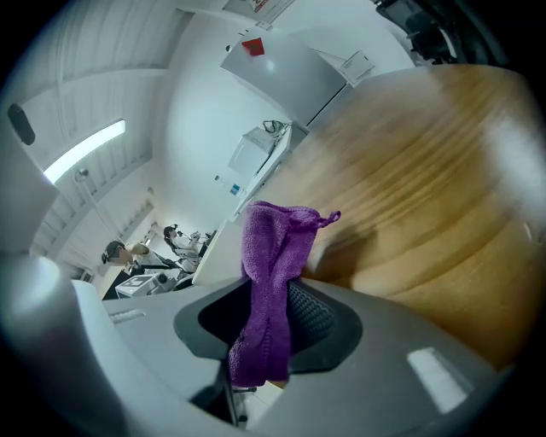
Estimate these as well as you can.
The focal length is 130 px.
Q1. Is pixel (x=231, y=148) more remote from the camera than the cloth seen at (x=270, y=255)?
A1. yep

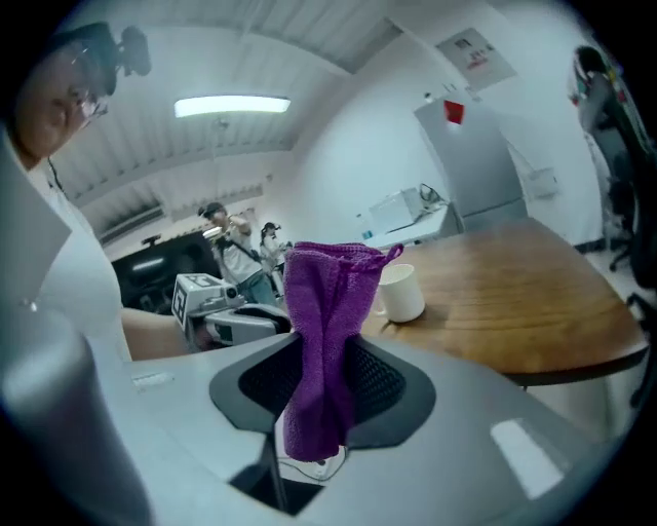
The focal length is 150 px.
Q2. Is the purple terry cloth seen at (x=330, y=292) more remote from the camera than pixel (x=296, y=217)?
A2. nope

